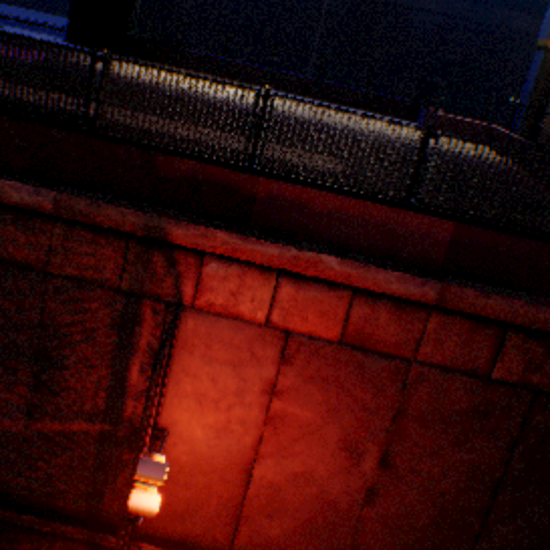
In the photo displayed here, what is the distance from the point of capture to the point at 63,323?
34.8ft

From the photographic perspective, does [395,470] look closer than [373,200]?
No

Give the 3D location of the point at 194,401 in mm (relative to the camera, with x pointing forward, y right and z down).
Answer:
(11073, -1391, 2082)

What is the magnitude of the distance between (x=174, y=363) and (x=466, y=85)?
38.6 metres

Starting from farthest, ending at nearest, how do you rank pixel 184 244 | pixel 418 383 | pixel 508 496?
pixel 508 496 > pixel 418 383 > pixel 184 244

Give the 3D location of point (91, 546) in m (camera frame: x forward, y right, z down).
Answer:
(11.87, -3.31, 4.78)

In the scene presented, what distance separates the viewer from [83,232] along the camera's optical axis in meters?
9.95

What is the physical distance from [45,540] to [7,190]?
6345 millimetres

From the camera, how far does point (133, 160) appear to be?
9.70 m

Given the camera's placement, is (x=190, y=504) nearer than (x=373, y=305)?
No

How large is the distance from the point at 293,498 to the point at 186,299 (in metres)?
4.12

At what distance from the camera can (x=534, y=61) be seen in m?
30.2

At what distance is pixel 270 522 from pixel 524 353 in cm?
527

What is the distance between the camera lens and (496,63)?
40.0 m

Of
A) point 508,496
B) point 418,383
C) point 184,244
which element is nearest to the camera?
point 184,244

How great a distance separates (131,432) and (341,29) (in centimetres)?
3528

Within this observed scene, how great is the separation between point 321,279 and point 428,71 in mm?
33998

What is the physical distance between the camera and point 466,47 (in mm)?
39910

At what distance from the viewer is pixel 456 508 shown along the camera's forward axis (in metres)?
11.7

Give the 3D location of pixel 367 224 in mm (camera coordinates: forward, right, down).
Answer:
(9983, 1398, -820)

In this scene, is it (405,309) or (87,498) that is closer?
(405,309)

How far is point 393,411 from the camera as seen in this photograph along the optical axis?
11.0 metres

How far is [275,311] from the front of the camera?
10.4 meters
